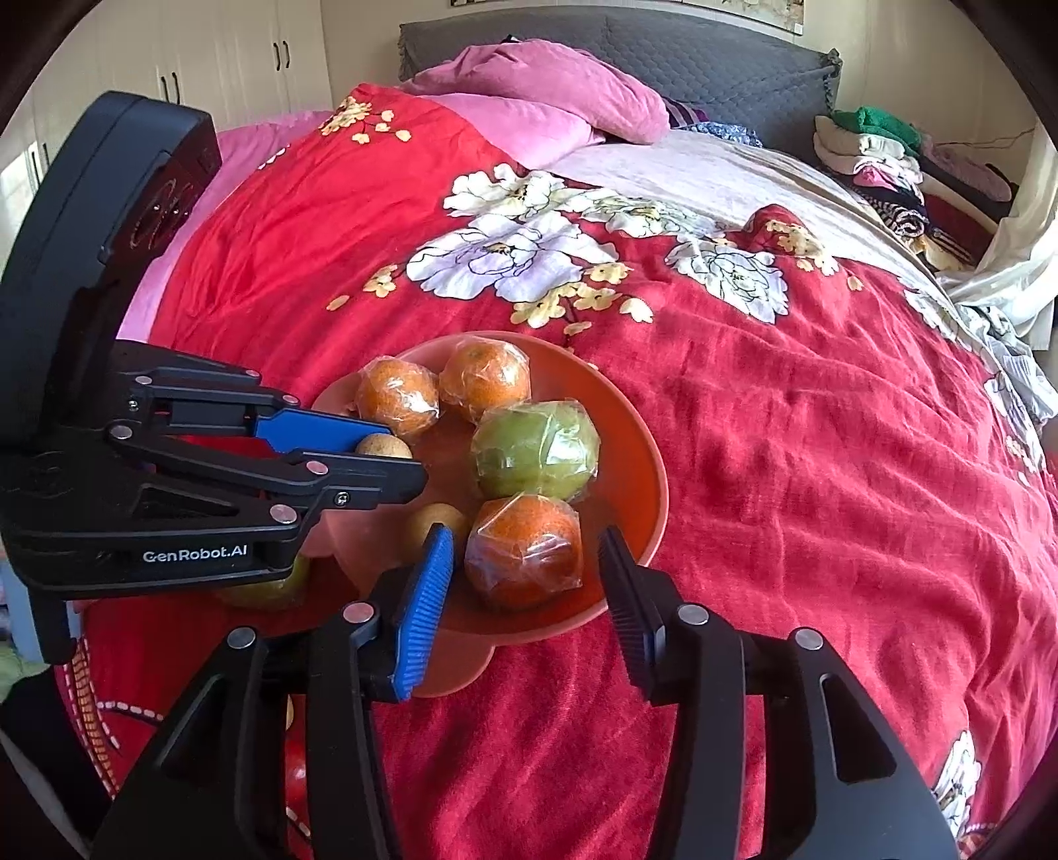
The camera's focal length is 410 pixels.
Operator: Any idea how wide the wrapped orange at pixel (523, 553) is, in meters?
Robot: 0.038 meters.
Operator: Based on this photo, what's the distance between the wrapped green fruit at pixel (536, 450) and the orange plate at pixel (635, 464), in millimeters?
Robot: 42 millimeters.
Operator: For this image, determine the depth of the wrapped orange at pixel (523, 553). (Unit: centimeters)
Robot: 11.9 centimeters.
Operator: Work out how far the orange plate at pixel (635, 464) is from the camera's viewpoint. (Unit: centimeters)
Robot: 15.5 centimeters.
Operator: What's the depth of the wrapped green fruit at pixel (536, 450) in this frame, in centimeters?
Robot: 14.3 centimeters.
